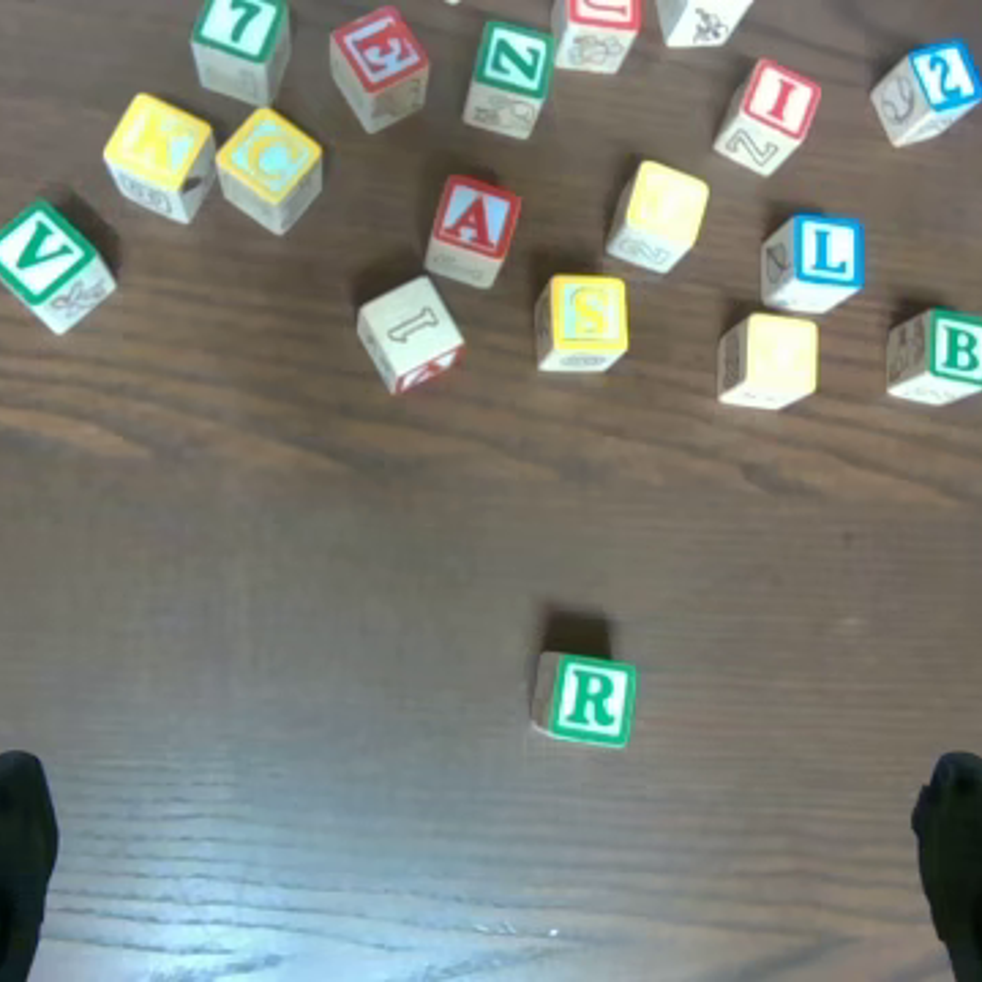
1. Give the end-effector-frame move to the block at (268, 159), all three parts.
Left: 7.9 centimetres; up: 3.8 centimetres; forward: 28.3 centimetres
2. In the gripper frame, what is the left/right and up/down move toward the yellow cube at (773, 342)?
Right: 11.8 centimetres; down: 3.0 centimetres
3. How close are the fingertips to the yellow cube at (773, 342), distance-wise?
30.0 centimetres
